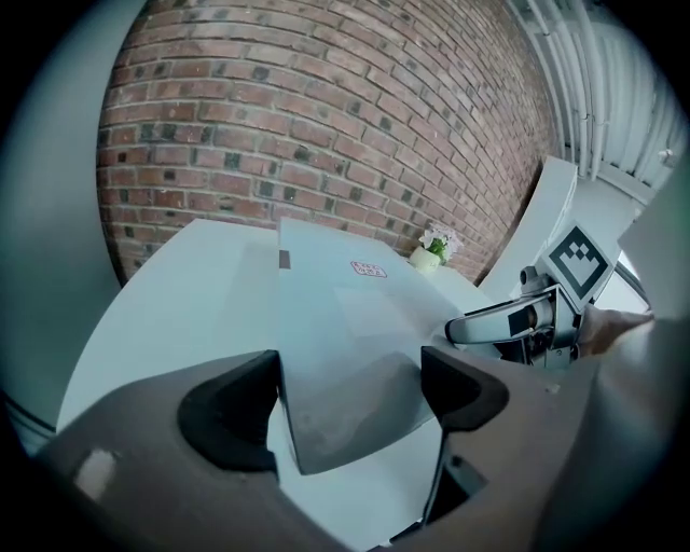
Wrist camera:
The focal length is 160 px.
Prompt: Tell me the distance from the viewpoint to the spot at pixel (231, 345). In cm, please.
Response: approximately 15.7 cm

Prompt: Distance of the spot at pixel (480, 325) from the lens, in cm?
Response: approximately 11.7 cm

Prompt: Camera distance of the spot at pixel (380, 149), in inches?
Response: approximately 16.1 in

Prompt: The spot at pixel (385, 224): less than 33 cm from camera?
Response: no

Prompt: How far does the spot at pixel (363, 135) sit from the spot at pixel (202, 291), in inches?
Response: approximately 20.4 in

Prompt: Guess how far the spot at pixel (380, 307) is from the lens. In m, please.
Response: approximately 0.119 m

